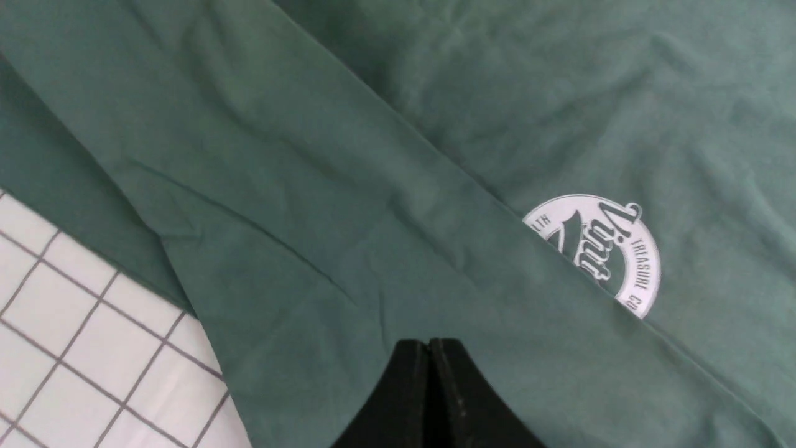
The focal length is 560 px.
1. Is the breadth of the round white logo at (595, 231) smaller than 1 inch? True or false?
False
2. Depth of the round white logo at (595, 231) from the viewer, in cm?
The round white logo at (595, 231) is at a depth of 31.5 centimetres.
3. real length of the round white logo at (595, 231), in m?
The span of the round white logo at (595, 231) along its longest direction is 0.069 metres.
